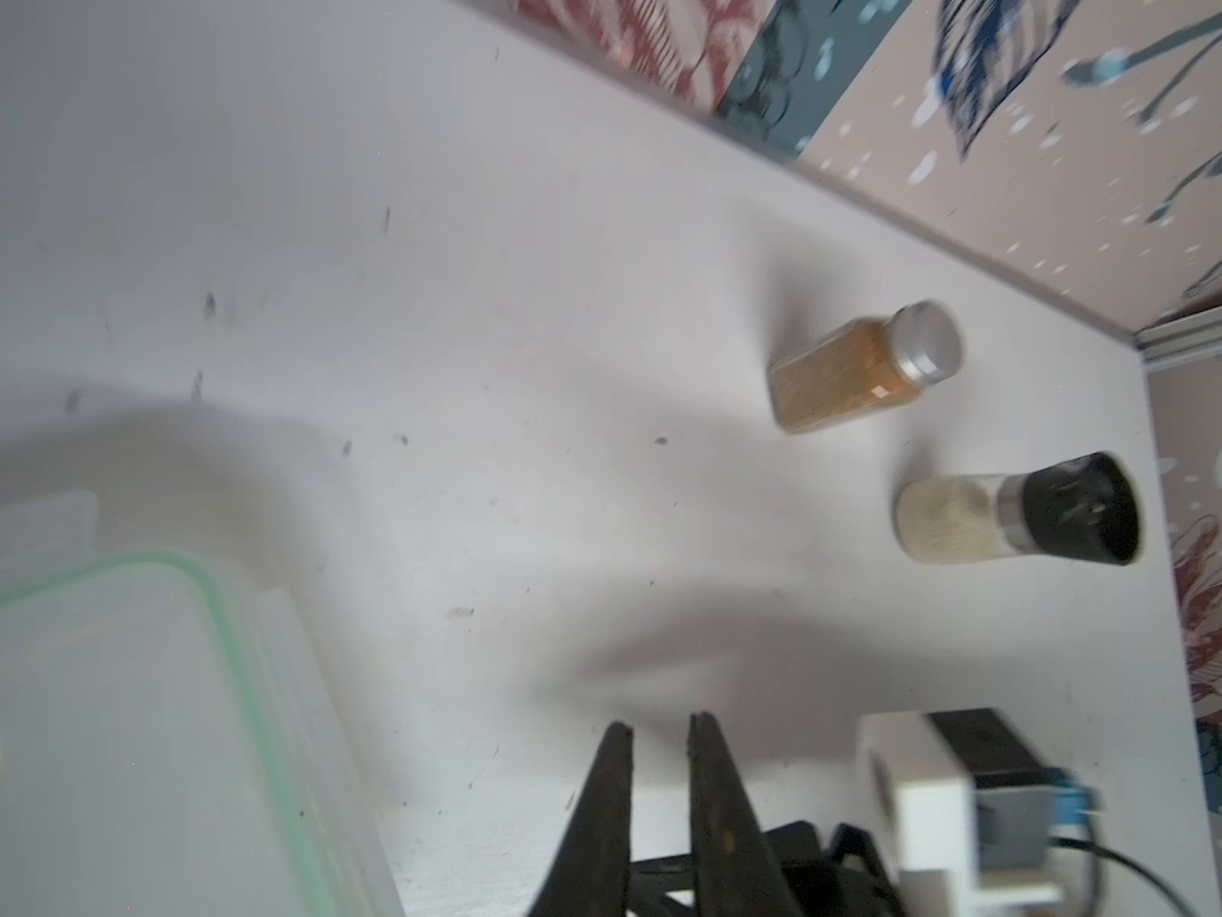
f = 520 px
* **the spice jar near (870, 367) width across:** 0.049 m
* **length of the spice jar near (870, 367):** 0.118 m
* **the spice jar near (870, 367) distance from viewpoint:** 0.293 m
